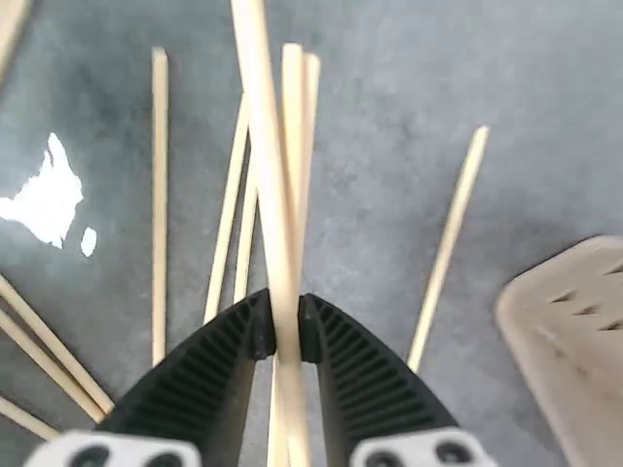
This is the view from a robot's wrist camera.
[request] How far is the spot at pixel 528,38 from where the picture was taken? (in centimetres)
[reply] 20.4
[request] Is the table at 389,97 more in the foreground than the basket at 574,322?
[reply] No
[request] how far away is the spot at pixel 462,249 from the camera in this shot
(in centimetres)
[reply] 22.3
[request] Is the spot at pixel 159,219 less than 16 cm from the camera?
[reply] No
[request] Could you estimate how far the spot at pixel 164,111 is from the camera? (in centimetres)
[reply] 20.2
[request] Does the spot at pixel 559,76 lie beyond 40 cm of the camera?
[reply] No
